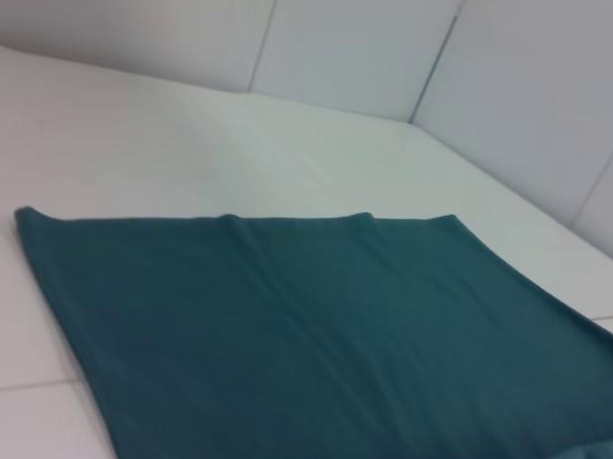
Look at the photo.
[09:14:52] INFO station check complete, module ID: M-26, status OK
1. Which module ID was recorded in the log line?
The log line recorded module ID M-26.
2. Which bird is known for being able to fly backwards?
The hummingbird
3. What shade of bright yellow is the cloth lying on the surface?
It's dark teal, not yellow.
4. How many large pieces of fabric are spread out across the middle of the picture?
One
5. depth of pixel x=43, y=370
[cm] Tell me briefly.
It's about 32.6 cm away.
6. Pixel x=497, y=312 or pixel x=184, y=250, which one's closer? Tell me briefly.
I'd say pixel x=184, y=250.
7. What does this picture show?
A piece of dark fabric lies spread out on a pale, tiled-looking surface with light panels behind it.
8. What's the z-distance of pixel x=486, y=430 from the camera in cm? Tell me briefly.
Depth: 41.5 cm.
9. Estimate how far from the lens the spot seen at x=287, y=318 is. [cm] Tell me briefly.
Roughly 44.6 cm from the viewpoint.
